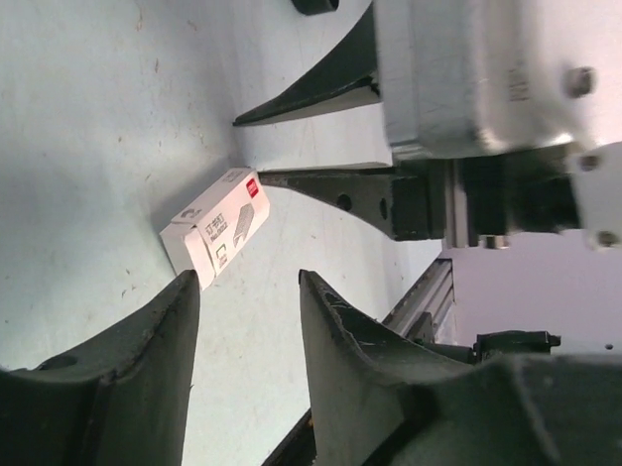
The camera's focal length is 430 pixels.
Quick check: width of the small white staple box?
A) 5 centimetres B) 9 centimetres C) 3 centimetres
C) 3 centimetres
